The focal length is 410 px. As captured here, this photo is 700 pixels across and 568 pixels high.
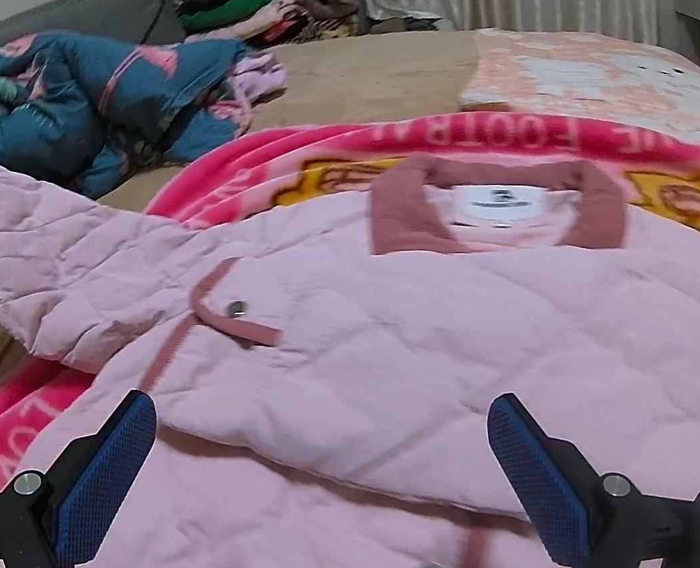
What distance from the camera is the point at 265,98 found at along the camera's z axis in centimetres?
89.6

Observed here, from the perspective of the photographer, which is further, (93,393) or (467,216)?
(467,216)

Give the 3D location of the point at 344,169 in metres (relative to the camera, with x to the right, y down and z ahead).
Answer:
(-0.006, -0.140, 0.489)

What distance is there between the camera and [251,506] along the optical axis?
0.188 m

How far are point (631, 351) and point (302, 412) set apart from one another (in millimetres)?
177

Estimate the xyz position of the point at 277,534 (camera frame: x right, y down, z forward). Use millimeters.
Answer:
(-34, 125, 174)

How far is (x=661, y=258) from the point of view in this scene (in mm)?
224

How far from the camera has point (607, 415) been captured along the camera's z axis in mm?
161

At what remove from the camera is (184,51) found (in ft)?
2.299

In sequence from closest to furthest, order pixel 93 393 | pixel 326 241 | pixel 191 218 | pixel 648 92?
pixel 93 393 < pixel 326 241 < pixel 191 218 < pixel 648 92

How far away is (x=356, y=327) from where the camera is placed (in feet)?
0.744

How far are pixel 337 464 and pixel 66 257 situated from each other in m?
0.311

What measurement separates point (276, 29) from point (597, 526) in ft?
6.658

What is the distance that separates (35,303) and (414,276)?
30.8cm

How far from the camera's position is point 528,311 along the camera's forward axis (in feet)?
0.695

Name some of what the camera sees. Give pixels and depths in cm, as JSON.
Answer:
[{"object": "teal floral quilt", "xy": [56, 112], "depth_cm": 56.1}, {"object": "snap button", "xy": [237, 307], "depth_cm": 26.0}, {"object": "bright pink blanket", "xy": [257, 145], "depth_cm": 57.6}, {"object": "bed", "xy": [379, 65], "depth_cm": 96.9}, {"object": "pink quilted jacket", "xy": [460, 339], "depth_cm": 20.6}]

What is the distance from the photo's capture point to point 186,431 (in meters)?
0.212
